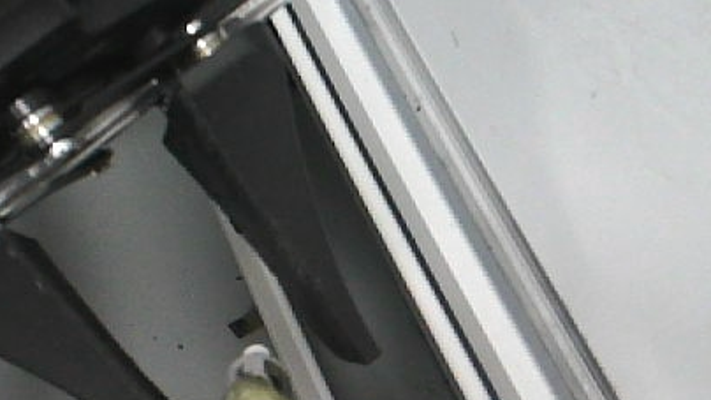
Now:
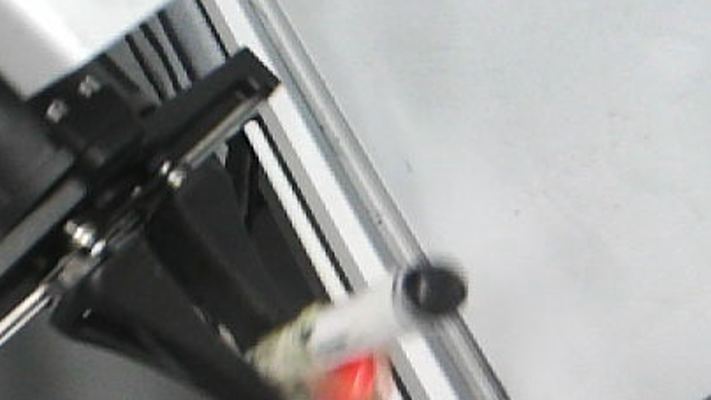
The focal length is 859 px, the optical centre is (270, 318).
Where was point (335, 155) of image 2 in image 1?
[365, 28]
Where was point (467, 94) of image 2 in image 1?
out of view
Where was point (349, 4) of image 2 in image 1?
out of view
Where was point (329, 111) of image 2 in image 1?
out of view
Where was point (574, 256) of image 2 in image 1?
[671, 151]
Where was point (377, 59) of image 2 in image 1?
out of view
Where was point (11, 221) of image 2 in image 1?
moved
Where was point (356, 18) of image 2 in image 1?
out of view
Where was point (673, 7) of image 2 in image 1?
out of view
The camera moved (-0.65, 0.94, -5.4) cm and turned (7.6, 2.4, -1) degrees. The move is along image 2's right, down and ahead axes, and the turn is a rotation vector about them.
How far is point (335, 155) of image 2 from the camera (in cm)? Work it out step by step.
Same point in image 1: (365, 28)
Lens distortion: small
With the camera's turn undone = (365, 28) rotated by (-7.6, -2.4, 1) degrees = (330, 152)
Disparity in x = 330 - 335 = -5 px, too small to triangulate
Depth by eye: about 43.2 cm
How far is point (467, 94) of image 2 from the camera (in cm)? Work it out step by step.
Same point in image 1: out of view, so can't triangulate
Depth by eye: about 30.9 cm
